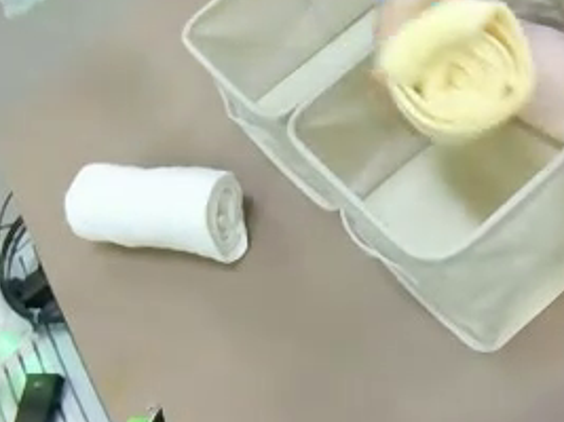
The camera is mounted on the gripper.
the white roll seen at x=132, y=205 width: 83 mm
